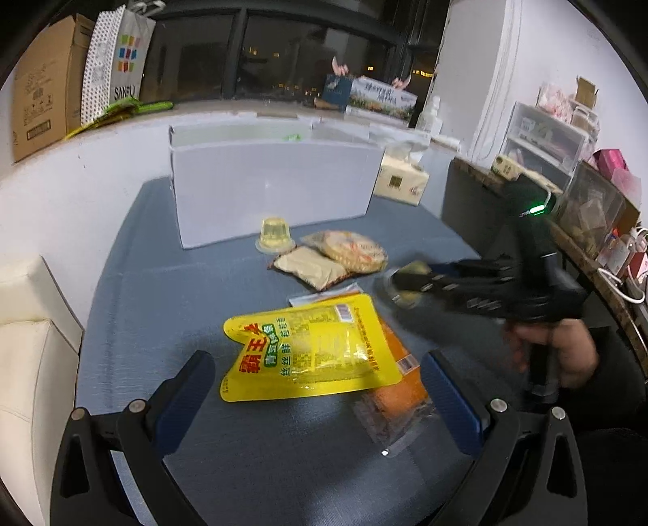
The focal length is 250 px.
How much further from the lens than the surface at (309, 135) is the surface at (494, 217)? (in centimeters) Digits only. 52.2
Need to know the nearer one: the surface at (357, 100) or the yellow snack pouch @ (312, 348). yellow snack pouch @ (312, 348)
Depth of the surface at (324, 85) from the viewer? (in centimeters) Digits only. 80.6
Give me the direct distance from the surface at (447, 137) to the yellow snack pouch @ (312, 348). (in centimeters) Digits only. 87.0
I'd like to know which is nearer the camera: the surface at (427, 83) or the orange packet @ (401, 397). orange packet @ (401, 397)
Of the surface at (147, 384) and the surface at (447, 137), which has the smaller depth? surface at (147, 384)
